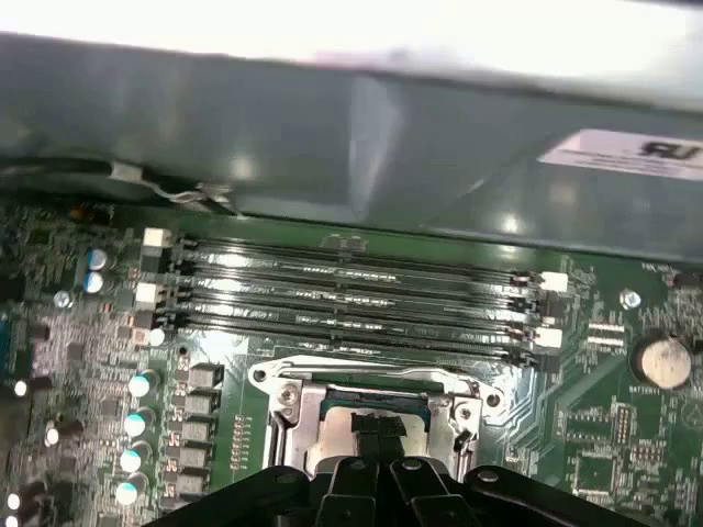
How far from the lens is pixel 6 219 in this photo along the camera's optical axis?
0.578 ft

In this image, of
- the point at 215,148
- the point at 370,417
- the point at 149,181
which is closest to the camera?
the point at 215,148

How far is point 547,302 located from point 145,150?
14.2 cm

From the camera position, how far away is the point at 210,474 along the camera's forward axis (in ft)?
0.577

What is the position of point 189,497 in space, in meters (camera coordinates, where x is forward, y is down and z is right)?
(0.172, 0.091, -0.065)

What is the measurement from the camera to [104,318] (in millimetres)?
177

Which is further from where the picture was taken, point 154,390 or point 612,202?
point 154,390

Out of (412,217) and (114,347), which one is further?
(114,347)

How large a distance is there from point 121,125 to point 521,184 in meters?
0.087

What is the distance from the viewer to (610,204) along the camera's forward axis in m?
0.101

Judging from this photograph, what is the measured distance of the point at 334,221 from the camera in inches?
6.81

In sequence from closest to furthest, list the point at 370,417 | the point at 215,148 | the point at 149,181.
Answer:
the point at 215,148 → the point at 149,181 → the point at 370,417

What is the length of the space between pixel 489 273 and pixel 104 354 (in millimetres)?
161

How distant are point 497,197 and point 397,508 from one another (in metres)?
0.079

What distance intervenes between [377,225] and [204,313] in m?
0.078

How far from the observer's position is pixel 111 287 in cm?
17.7

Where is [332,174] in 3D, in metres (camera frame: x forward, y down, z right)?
(0.108, -0.024, -0.005)

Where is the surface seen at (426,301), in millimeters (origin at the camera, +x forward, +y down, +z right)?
(177, 13, 31)

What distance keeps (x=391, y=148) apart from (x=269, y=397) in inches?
5.03

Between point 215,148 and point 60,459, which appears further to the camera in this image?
point 60,459

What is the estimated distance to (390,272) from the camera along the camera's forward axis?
6.98 inches

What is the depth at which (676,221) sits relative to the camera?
0.362 feet

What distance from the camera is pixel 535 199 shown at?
0.342ft
